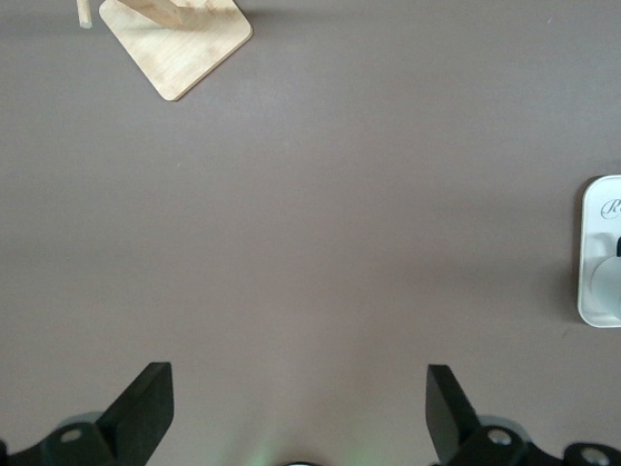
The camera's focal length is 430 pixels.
### How far does pixel (321, 258) lie from the point of view of this shot in inches? Roughly is fine.
It's roughly 25 inches from the lens.

### How far does pixel (286, 65) lie from the point of view of this shot in inches? Roughly is fine.
It's roughly 23 inches from the lens.

### How far does pixel (331, 69) lie from the point of view of this shot in inches? Roughly is fine.
It's roughly 23 inches from the lens.

### How far does pixel (96, 290) lie from the point of view of this shot in inches? Roughly is fine.
It's roughly 27 inches from the lens.

### How far does pixel (167, 314) lie from the point of view of this shot in inches? Roughly is fine.
It's roughly 27 inches from the lens.

### How far does pixel (234, 269) lie from the point of view of this shot in inches? Roughly is fine.
It's roughly 26 inches from the lens.

### Is it more than 50 inches from the camera to pixel (490, 46)? Write 1 for yes and 0 for no.
0

### How far apart, point to point, are pixel (331, 69) and pixel (167, 314) in inches? Roughly is fine.
It's about 18 inches.

